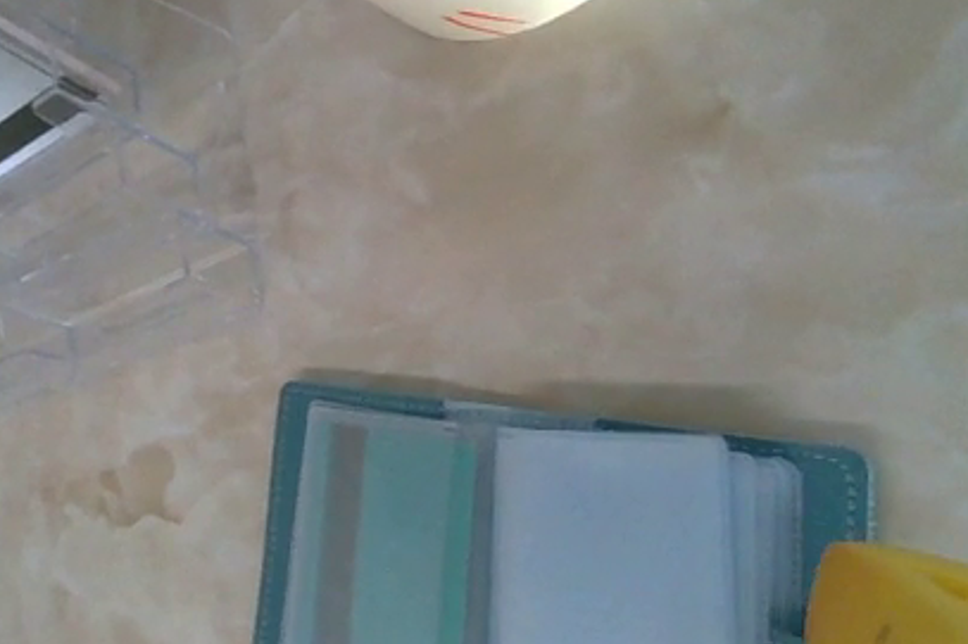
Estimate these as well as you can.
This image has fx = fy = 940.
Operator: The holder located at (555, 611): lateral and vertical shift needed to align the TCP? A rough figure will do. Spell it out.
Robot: Right: forty-two millimetres, down: ninety-two millimetres.
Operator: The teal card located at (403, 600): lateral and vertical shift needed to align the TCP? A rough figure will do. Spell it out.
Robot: Right: ten millimetres, down: one hundred thirteen millimetres.
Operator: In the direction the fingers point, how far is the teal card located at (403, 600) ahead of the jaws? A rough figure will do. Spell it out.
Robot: One hundred five millimetres.
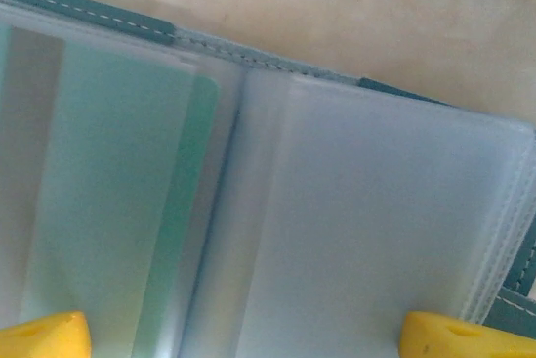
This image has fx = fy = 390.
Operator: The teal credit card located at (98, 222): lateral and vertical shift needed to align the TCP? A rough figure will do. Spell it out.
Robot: Left: thirty-four millimetres, up: twenty-seven millimetres.
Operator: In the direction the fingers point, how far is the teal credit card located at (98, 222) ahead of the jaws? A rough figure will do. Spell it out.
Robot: Eight millimetres.
